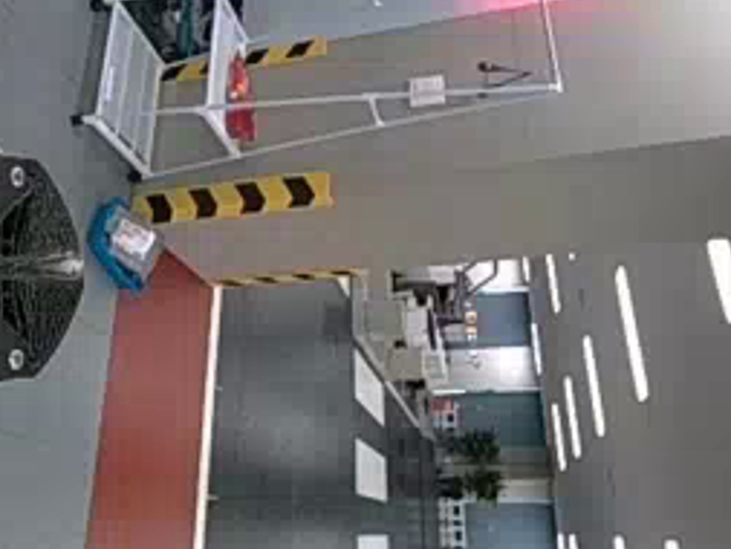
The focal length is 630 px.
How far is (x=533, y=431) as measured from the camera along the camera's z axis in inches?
571.11

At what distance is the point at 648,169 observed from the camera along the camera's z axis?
7.169 ft

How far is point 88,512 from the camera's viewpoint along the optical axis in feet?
6.389

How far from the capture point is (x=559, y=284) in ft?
32.789

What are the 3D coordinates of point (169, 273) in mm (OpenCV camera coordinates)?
(-861, -6, 2667)

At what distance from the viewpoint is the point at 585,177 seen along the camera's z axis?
2222 mm

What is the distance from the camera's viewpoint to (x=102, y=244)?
2.073 metres

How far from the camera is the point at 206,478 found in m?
2.863

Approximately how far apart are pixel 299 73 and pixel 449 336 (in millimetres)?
10891

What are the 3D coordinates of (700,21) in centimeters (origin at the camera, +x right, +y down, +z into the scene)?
(110.4, -84.2, 220.2)

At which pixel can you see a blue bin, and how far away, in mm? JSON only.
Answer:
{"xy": [102, 247], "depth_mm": 2074}

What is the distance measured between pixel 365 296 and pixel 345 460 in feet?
6.511

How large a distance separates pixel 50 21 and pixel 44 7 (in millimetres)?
47

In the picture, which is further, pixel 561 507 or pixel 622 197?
pixel 561 507

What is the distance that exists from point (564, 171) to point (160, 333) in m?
1.665

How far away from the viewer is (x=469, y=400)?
14.900 metres

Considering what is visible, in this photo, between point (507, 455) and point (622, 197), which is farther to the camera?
point (507, 455)

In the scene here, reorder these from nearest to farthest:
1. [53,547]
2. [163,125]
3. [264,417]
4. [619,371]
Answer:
[53,547]
[163,125]
[264,417]
[619,371]
